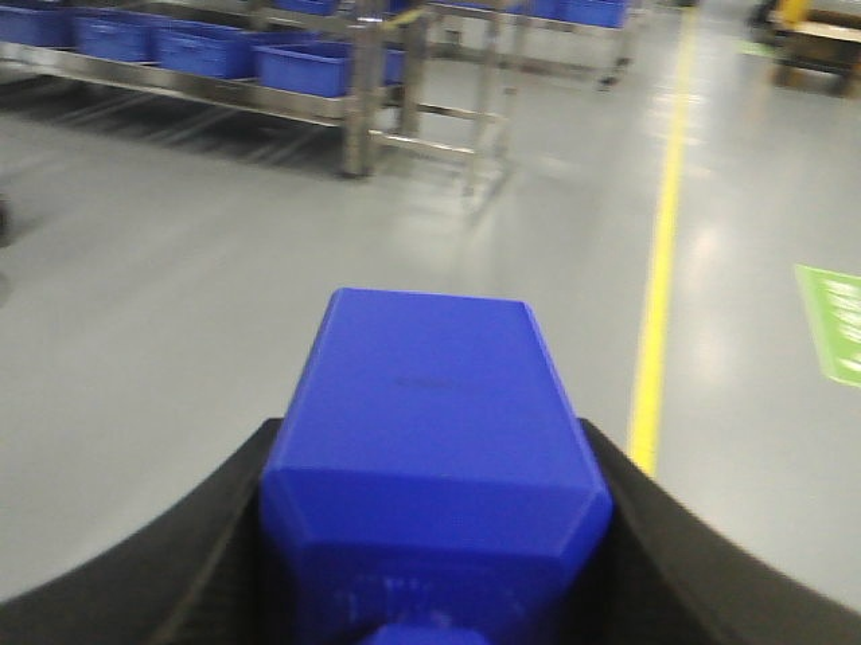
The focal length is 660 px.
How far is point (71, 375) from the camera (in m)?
1.617
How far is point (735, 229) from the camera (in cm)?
277.6
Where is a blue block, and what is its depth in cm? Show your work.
Pixel: (435, 496)
Endpoints: (267, 465), (598, 468)
Size in the image = √((598 − 267)² + (468 − 465)²) = 331 px
Physical size ≈ 4.6 cm
Depth = focal length × physical size ÷ size in the image = 660 × 4.6 ÷ 331 = 9.2 cm
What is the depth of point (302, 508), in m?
0.087
